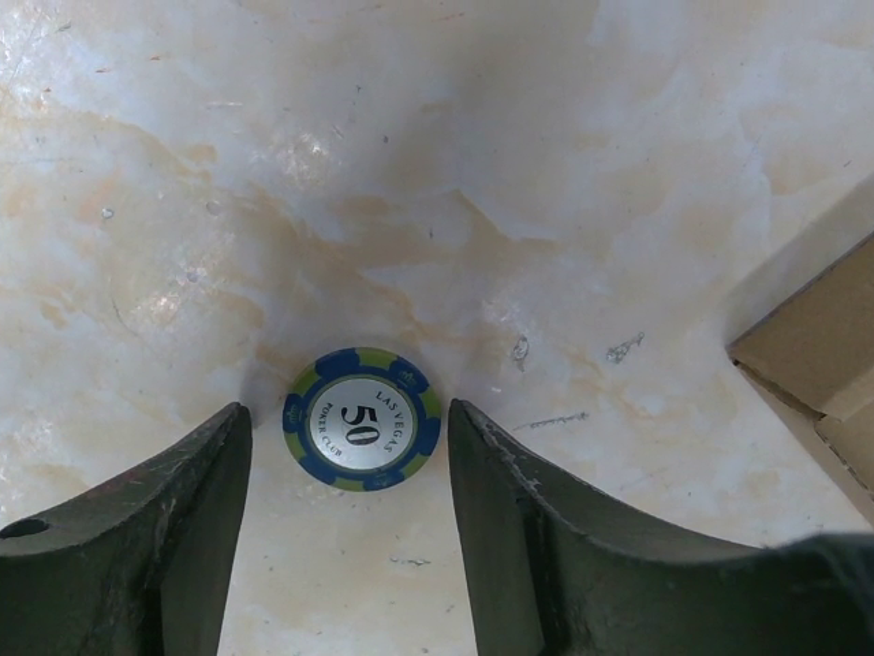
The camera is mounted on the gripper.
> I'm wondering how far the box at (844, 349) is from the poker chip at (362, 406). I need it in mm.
Around 104 mm
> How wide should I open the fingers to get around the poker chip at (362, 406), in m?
Around 0.039 m
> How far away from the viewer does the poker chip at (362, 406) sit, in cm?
Around 14.7 cm
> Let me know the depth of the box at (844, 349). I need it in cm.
Around 11.9 cm
